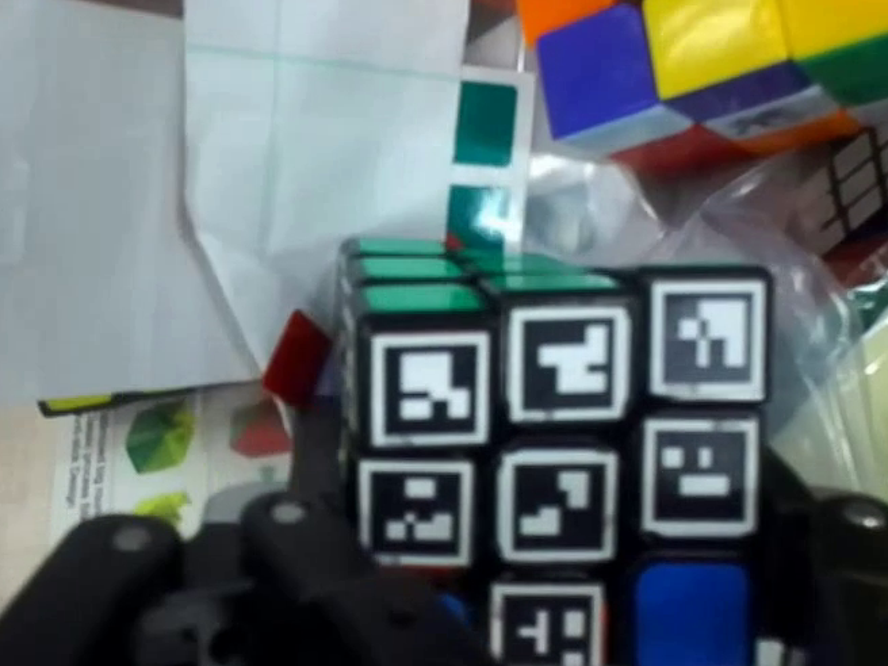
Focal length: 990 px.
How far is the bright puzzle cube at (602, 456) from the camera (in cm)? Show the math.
True size ≈ 5.6 cm
Edges: (341, 452), (760, 460)
Apparent size = √((760 − 341)² + (460 − 452)²) = 419 px
Depth = focal length × true size ÷ apparent size = 990 × 5.6 ÷ 419 = 13.2 cm
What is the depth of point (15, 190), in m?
0.143
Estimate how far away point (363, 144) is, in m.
0.168
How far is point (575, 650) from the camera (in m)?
0.133
